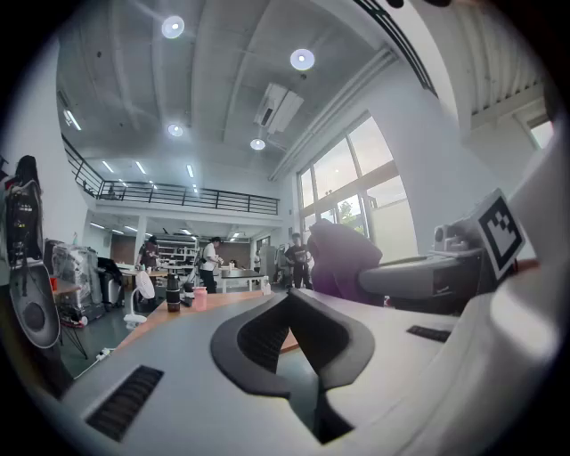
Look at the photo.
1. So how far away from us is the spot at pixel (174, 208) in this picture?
375.4 cm, roughly.
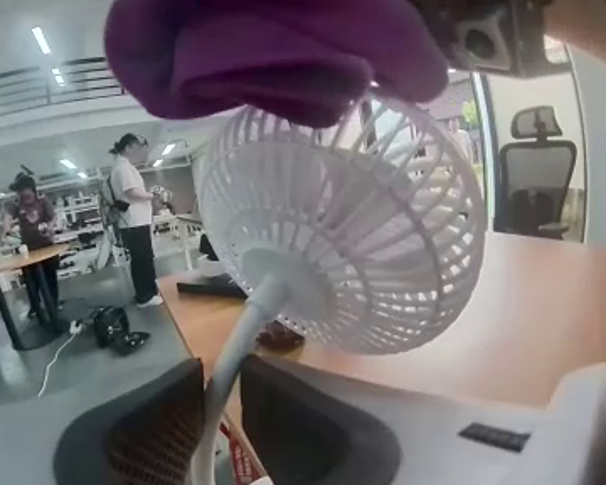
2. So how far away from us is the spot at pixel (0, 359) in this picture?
95.3 cm, roughly.
